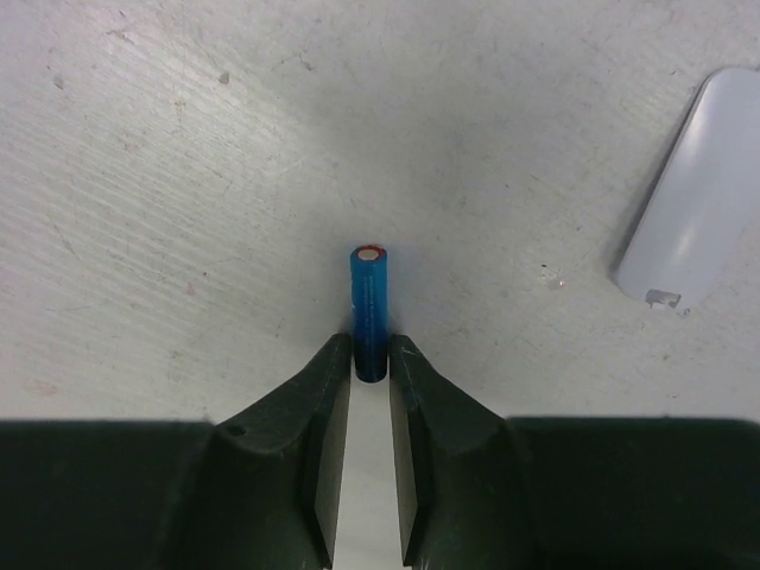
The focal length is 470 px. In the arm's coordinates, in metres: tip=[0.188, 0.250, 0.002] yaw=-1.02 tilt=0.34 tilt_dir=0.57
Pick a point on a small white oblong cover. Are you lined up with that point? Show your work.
Small white oblong cover: at (705, 198)
Where the gripper would land: (368, 342)
Error right in the picture ~ 0.089 m
Error up in the picture ~ 0.050 m
Picture right, in the arm's axes = (cos(yaw), sin(yaw)) = (cos(-1.02), sin(-1.02)) = (0.523, -0.852)
Picture up, in the arm's axes = (-sin(yaw), cos(yaw)) = (0.852, 0.523)
Move = error right * picture right + error up * picture up = 0.089 * (0.523, -0.852) + 0.050 * (0.852, 0.523) = (0.089, -0.050) m
Target = tip + move = (0.188, 0.250) + (0.089, -0.050) = (0.277, 0.200) m
Length of the move = sqrt(0.089**2 + (-0.050)**2) = 0.102 m
Lined up (within 0.02 m)? 0.102 >= 0.02, so no
